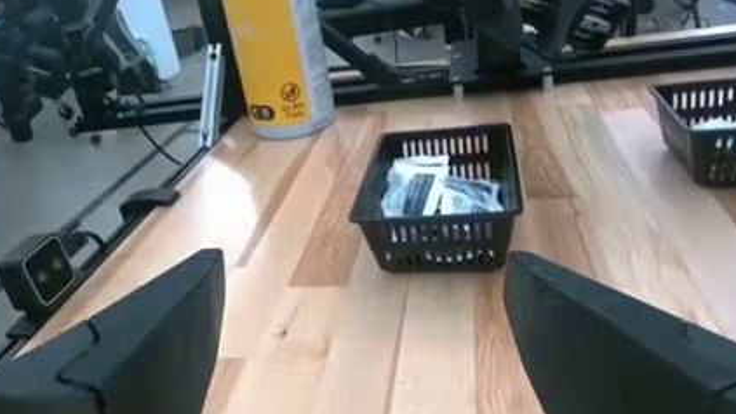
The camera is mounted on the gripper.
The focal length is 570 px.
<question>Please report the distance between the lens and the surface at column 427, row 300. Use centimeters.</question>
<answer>Looking through the camera, the surface at column 427, row 300 is about 38.5 centimeters away.</answer>
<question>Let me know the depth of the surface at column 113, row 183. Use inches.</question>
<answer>The surface at column 113, row 183 sits 110.6 inches from the camera.</answer>
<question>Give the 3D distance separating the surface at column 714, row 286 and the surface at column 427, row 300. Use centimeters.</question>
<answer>distance from the surface at column 714, row 286 to the surface at column 427, row 300 is roughly 17.1 centimeters</answer>
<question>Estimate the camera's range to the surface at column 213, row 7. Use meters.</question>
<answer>In this image, the depth of the surface at column 213, row 7 is roughly 0.714 meters.</answer>
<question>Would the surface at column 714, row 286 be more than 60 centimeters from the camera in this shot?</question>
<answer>no</answer>
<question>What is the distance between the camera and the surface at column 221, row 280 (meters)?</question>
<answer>The z-distance from the camera to the surface at column 221, row 280 is 0.102 meters.</answer>
